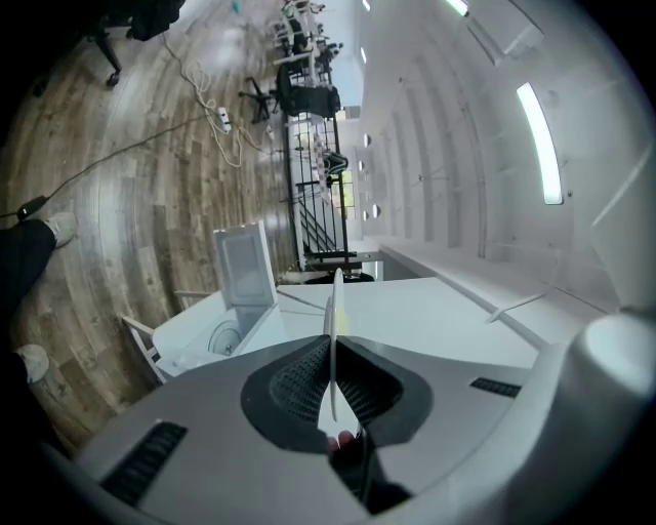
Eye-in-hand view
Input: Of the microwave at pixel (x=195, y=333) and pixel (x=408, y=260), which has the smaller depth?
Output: the microwave at pixel (x=195, y=333)
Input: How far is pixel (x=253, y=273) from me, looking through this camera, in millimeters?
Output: 596 millimeters
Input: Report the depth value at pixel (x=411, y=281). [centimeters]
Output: 166.6 centimeters
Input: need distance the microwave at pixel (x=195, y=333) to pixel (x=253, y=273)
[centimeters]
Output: 33.0 centimeters
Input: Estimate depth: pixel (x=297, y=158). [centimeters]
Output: 267.3 centimeters
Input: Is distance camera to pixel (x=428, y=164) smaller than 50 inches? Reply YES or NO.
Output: NO
